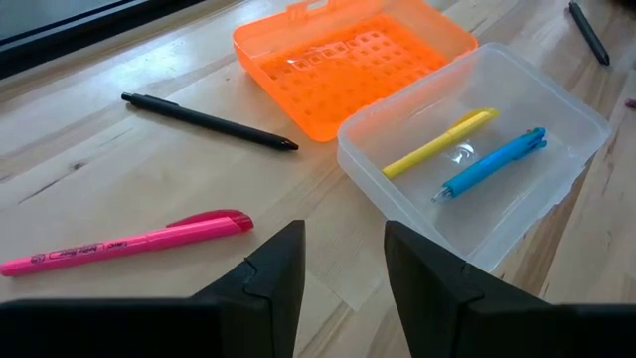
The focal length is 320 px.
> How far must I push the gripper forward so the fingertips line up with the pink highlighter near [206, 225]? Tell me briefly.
8.3 centimetres forward.
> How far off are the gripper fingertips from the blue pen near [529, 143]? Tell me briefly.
It measures 24.6 centimetres.
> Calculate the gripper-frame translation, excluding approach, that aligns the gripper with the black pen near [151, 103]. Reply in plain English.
14.3 centimetres to the left and 2.7 centimetres up in the gripper's own frame.
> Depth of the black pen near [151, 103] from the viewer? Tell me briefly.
About 25.0 centimetres.
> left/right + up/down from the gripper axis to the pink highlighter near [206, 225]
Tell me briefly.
Go 8.2 centimetres to the left and 3.9 centimetres down.
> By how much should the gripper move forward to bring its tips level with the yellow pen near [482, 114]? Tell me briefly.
19.9 centimetres forward.
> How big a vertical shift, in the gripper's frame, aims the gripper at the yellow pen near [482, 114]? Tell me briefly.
It's 1.3 centimetres up.
